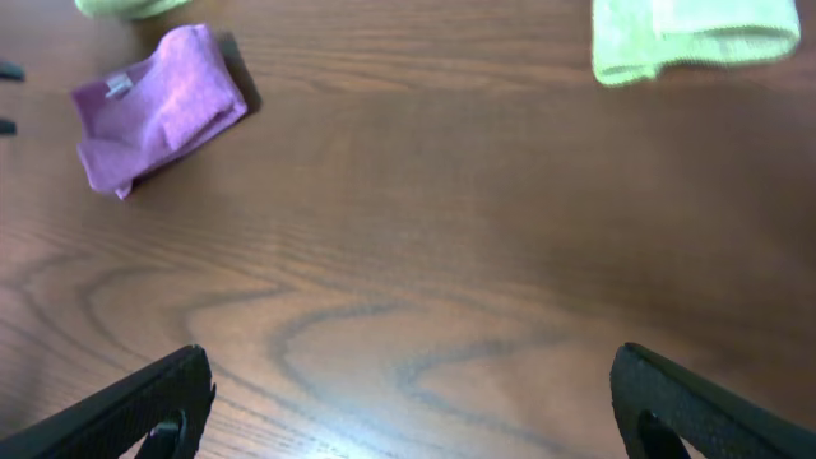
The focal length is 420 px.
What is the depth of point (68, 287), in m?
0.385
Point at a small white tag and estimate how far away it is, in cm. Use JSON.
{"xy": [120, 83], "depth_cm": 40.5}
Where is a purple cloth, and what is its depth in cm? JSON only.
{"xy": [151, 120], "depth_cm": 38.7}
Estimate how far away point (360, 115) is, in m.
0.356
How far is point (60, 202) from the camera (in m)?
0.432
